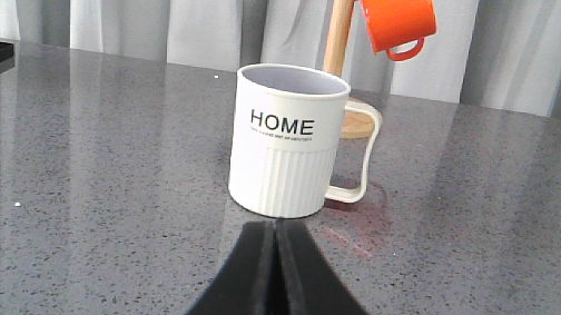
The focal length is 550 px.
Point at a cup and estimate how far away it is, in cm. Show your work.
Position in the image: (399, 10)
Edges: (367, 28), (433, 10)
Span in the image = sqrt((433 - 367)**2 + (28 - 10)**2) = 68 px
Real span ~ 6.7 cm
Distance = focal length * real span / span in the image = 550 * 6.7 / 68 = 54.2 cm
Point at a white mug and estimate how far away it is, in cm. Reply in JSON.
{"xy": [289, 108], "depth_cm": 36.4}
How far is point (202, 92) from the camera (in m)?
0.660
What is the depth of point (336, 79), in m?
0.418
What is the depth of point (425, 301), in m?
0.332
